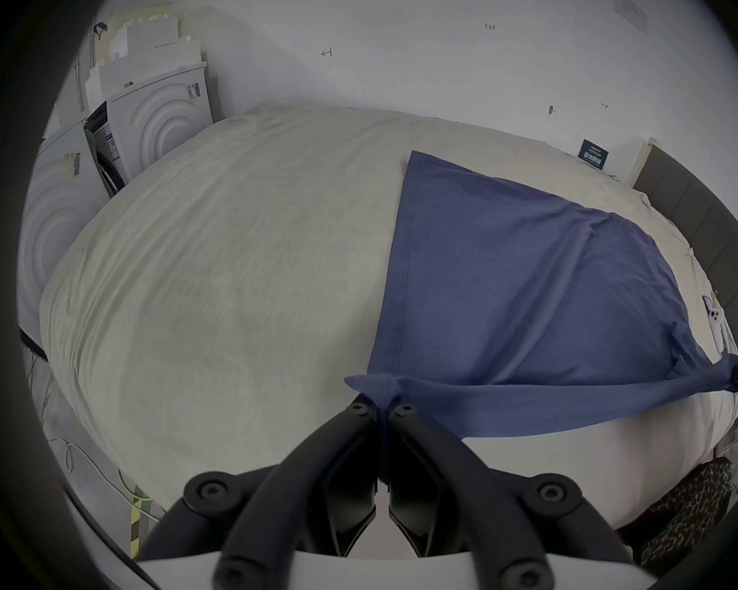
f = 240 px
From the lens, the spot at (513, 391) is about 0.151 metres away.
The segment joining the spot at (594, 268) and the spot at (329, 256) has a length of 0.353 metres.
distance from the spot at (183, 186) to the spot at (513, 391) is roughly 0.613 metres
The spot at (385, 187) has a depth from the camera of 0.331 metres.
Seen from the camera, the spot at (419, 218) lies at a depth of 0.276 metres.
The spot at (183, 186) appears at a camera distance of 0.369 metres.
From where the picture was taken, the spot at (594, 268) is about 0.235 metres away.
